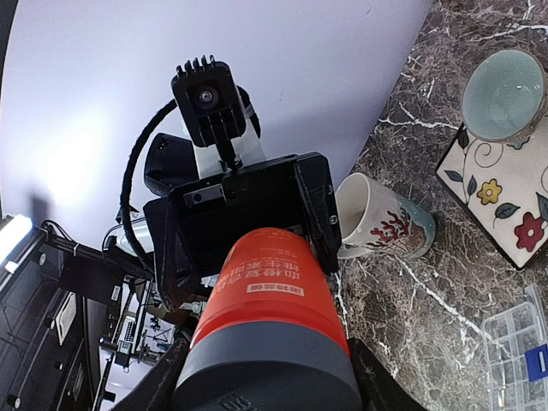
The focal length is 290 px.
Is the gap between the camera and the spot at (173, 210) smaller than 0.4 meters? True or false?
true
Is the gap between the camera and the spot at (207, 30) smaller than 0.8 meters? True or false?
true
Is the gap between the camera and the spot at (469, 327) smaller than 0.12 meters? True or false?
false
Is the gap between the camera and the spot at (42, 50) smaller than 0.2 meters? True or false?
false
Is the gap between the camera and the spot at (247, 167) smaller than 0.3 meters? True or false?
true
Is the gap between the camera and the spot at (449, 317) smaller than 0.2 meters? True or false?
false
